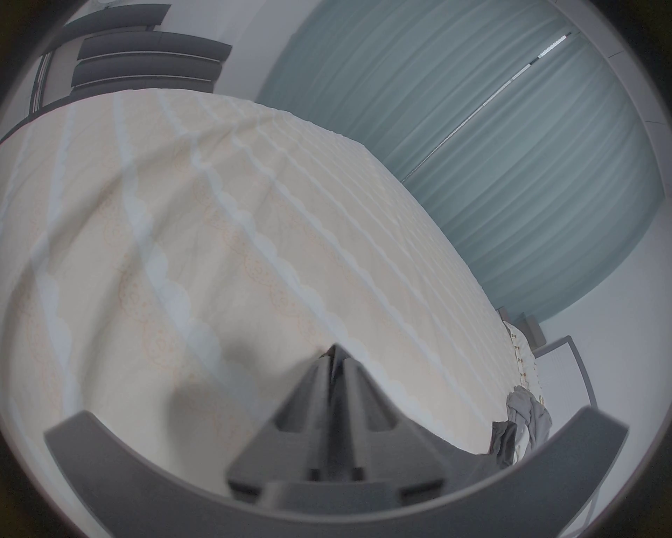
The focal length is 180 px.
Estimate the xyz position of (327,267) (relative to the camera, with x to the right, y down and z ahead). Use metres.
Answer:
(-0.007, -0.001, 0.167)

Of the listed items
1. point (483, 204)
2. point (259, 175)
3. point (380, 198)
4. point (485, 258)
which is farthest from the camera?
point (485, 258)

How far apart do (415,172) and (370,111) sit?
0.541 metres

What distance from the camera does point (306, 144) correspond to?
333mm

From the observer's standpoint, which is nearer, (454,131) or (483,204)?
(454,131)

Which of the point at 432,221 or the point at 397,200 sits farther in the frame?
the point at 432,221

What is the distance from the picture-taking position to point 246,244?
125 millimetres

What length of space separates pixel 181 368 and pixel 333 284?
0.125 metres

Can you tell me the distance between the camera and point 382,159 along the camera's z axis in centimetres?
112.8

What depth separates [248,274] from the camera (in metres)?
0.114

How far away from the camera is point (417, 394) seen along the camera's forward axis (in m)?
0.145

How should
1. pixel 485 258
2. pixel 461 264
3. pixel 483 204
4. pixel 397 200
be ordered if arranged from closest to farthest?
pixel 397 200 → pixel 461 264 → pixel 483 204 → pixel 485 258

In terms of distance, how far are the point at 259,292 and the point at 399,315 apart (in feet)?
0.504

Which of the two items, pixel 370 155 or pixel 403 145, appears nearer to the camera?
pixel 370 155

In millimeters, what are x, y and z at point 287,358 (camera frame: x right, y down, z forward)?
(-28, 54, 101)

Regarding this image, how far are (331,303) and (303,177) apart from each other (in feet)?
0.606

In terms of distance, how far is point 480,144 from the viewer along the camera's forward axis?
80.0cm

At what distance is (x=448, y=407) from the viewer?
162 millimetres

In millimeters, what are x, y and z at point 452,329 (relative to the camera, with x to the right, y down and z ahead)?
(207, 108, 277)

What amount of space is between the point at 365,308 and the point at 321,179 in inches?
8.33

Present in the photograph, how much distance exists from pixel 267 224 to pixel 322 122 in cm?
151.5

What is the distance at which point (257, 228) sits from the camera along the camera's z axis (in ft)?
0.456

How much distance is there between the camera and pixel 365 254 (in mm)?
222
